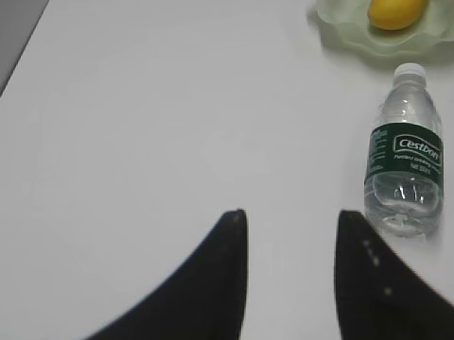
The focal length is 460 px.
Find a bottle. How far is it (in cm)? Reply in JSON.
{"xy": [405, 170], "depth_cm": 34.7}
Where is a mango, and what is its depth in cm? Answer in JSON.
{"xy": [398, 2], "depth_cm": 53.9}
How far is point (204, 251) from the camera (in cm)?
9.4
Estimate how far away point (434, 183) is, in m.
0.345
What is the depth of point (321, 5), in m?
0.544
